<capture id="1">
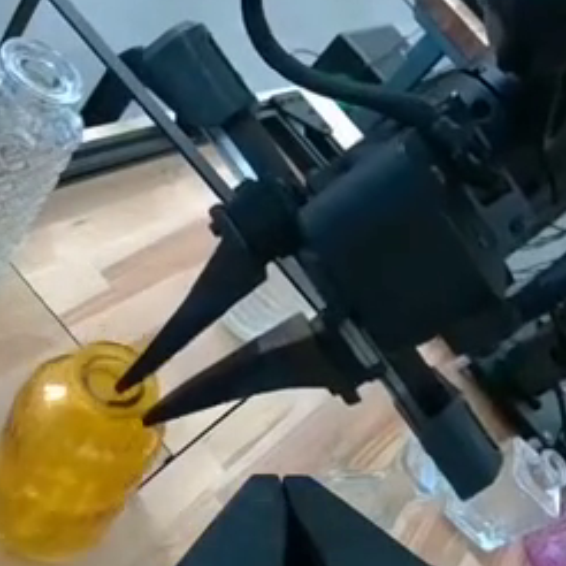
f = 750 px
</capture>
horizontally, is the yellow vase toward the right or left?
left
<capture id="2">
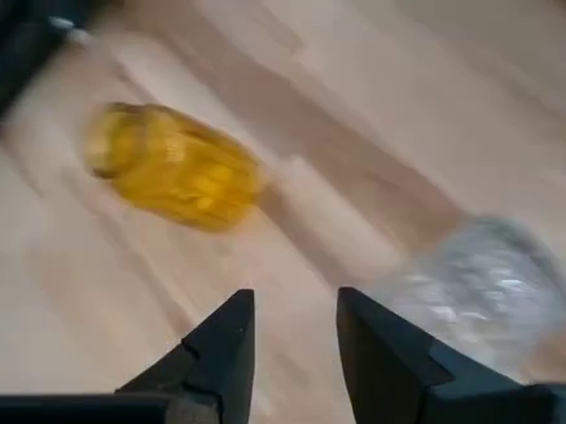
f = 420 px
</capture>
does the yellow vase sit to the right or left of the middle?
left
